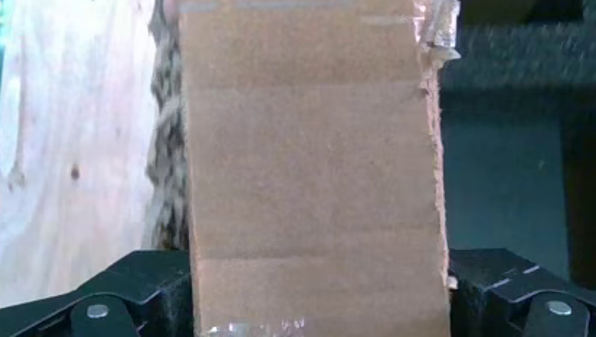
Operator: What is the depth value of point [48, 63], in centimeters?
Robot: 46 cm, roughly.
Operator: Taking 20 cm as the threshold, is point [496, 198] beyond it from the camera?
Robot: yes
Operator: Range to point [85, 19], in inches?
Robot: Depth: 18 in.
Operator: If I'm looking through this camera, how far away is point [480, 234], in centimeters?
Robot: That's 50 cm.
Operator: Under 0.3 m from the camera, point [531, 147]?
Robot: no
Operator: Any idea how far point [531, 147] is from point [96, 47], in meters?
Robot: Estimated: 0.34 m.
